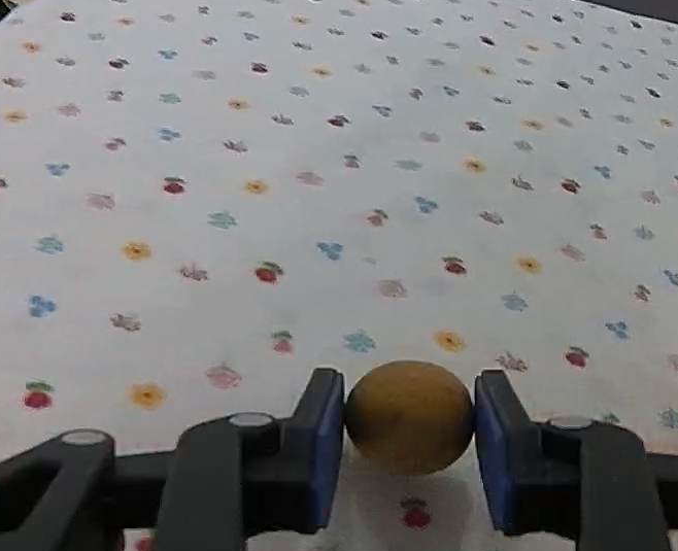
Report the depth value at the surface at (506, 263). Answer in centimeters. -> 23.5 centimeters
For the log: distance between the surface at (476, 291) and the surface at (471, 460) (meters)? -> 0.061 meters
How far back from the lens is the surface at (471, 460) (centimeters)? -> 17.6 centimeters
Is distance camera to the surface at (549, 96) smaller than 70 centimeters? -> yep
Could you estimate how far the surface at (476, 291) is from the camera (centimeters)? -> 22.2 centimeters
